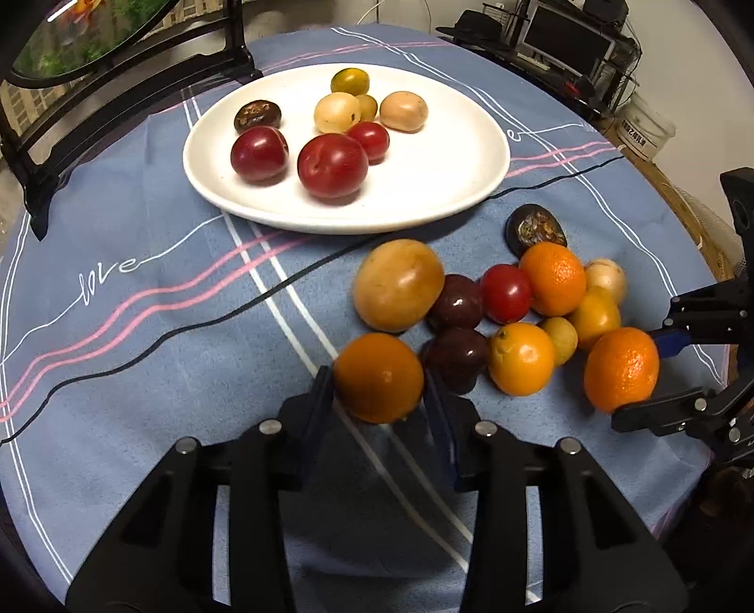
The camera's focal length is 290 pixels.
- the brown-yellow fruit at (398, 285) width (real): 4 centimetres
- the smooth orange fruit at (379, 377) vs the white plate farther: The white plate
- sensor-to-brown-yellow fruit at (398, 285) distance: 12 centimetres
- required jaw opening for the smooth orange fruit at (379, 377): 4 centimetres
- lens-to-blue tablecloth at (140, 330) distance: 12 centimetres
